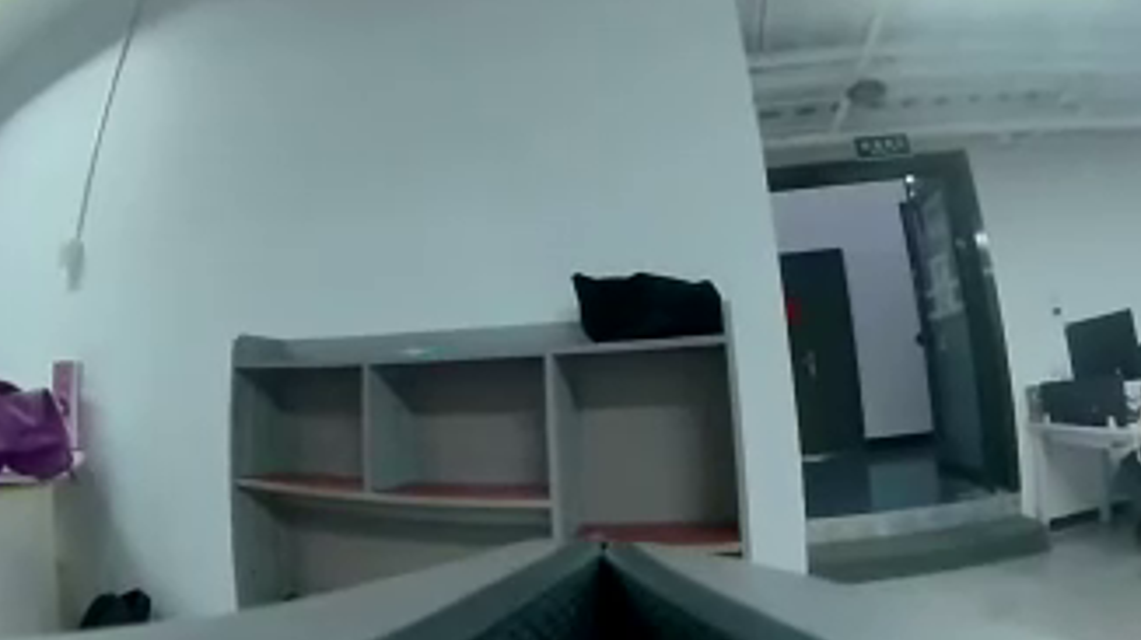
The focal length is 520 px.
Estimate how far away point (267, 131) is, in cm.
115.9
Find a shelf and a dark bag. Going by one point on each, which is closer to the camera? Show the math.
Shelf: pixel (495, 435), depth ~ 87.4 cm
Dark bag: pixel (645, 306), depth ~ 78.0 cm
Depths: 78.0 < 87.4
Answer: dark bag
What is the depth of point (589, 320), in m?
0.800
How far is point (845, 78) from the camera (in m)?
2.704
